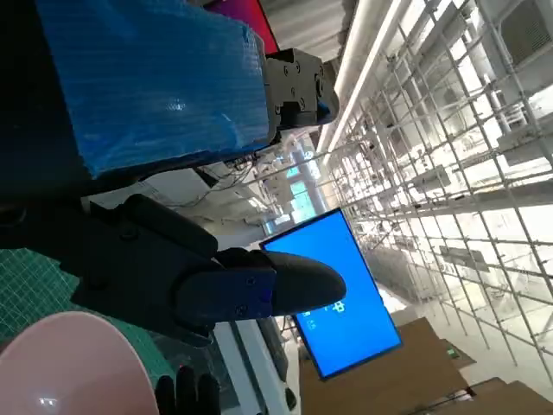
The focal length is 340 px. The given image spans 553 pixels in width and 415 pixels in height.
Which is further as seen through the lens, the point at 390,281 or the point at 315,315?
the point at 390,281

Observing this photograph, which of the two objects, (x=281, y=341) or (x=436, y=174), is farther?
(x=436, y=174)

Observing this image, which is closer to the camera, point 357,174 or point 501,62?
point 501,62

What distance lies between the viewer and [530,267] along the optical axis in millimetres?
3258

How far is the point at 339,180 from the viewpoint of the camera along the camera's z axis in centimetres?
569.2

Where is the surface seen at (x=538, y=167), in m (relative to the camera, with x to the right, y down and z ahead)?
(2.141, -0.345, 2.727)

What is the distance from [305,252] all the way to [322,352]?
14.54 inches

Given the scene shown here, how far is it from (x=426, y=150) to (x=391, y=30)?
1403 millimetres

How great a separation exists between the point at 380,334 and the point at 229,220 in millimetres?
3856

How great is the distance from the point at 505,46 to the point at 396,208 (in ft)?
9.623

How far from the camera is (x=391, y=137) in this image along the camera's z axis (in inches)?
191.55

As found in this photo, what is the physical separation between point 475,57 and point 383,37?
4.170 feet

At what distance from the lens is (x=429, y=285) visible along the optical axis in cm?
508.2

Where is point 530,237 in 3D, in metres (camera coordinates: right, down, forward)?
(2.336, 0.253, 3.076)

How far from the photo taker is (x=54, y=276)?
38.4 centimetres

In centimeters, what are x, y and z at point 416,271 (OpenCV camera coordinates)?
(218.7, 96.7, 525.2)

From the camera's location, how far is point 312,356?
1.235 metres

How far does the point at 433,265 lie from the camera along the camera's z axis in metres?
4.910

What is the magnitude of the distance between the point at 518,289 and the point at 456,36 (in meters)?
2.622

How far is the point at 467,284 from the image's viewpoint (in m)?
4.352

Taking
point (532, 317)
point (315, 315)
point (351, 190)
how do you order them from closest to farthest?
point (315, 315)
point (532, 317)
point (351, 190)

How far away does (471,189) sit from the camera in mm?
3400

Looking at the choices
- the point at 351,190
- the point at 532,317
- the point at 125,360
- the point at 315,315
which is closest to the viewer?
the point at 125,360
